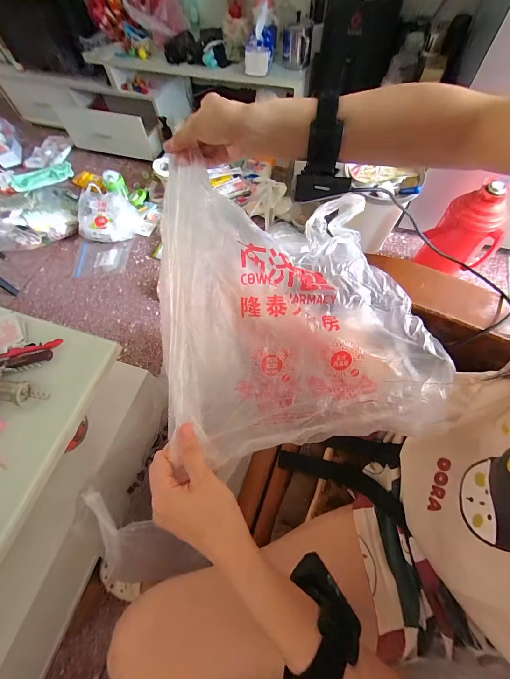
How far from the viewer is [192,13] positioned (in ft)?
4.836

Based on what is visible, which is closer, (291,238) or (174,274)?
(174,274)

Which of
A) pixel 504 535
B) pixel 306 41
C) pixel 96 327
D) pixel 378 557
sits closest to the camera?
pixel 504 535

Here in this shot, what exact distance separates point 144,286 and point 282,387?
97.5 cm

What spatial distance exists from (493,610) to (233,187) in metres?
1.467

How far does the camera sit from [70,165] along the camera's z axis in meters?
1.587

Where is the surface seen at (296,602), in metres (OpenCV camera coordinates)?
(0.034, 0.216, 0.231)

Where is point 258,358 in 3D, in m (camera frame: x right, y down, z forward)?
(0.004, 0.023, 0.335)

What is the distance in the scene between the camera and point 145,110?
160.6 cm

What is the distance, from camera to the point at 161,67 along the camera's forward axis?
1355 millimetres

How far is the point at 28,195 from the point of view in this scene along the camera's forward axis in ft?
3.936

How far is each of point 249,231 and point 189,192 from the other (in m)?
0.089

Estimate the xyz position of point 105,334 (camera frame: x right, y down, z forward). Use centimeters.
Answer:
(-57.2, -2.1, 107.5)

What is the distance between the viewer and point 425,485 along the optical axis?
334 millimetres

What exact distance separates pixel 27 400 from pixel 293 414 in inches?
15.21

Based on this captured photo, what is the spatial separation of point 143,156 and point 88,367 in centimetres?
168.7

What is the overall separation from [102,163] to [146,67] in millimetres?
558

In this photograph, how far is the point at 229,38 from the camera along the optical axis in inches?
49.72

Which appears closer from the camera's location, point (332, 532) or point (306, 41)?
point (332, 532)

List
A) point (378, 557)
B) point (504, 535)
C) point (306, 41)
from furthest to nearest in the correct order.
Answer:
point (306, 41) → point (378, 557) → point (504, 535)

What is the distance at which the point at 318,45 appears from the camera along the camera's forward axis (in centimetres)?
130.9

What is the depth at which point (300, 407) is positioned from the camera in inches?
12.64

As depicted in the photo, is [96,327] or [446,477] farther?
[96,327]
